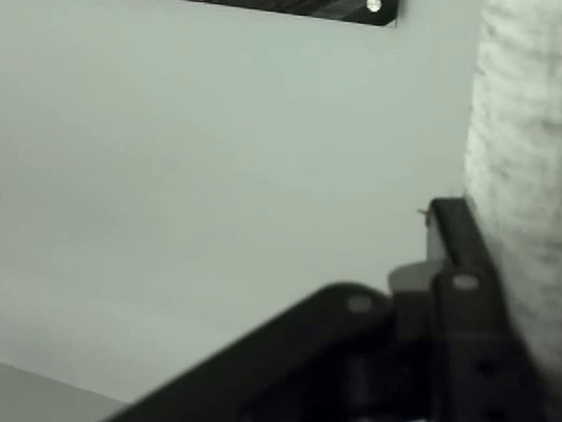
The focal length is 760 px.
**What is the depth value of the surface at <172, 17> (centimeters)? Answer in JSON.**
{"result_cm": 150.4}

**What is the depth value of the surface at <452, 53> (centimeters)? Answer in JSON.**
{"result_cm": 129.5}

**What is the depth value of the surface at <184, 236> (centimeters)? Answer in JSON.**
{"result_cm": 167.9}

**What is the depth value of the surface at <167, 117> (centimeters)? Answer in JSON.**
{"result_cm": 159.2}

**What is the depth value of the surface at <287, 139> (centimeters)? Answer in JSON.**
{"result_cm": 148.8}

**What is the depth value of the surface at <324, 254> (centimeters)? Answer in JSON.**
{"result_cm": 154.3}

